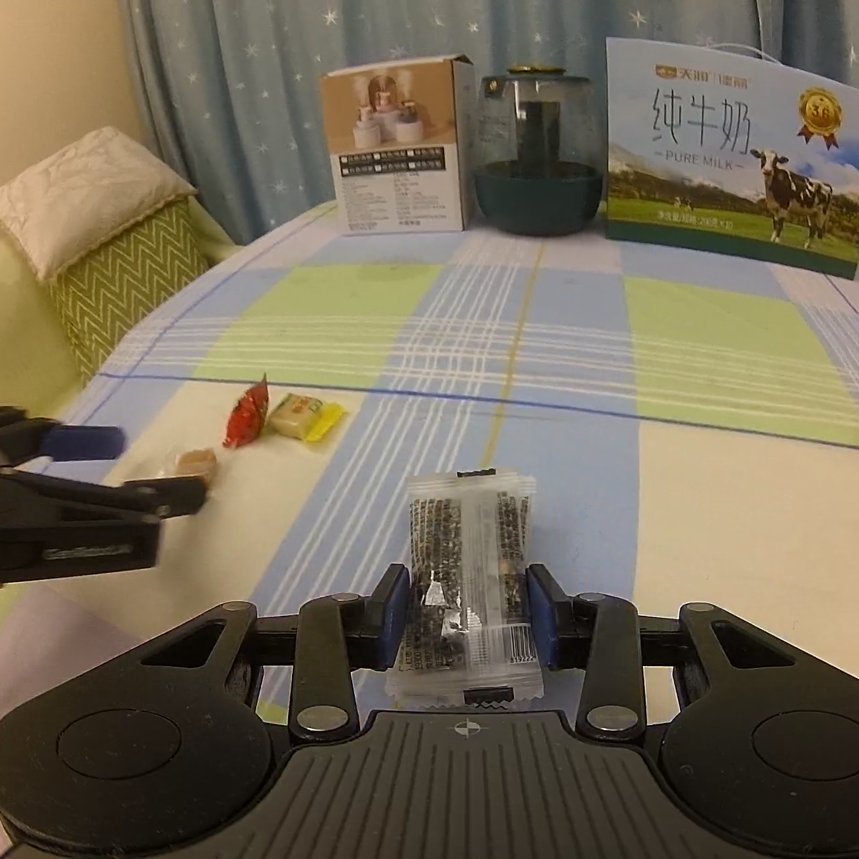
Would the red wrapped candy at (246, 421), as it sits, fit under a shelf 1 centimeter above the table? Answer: no
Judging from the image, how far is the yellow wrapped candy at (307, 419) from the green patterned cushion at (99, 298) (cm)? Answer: 95.8 centimeters
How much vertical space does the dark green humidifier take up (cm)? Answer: 15.1 centimeters
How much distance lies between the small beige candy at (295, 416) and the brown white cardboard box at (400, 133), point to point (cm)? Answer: 32.5 centimeters
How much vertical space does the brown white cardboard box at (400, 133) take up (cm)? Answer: 16.9 centimeters
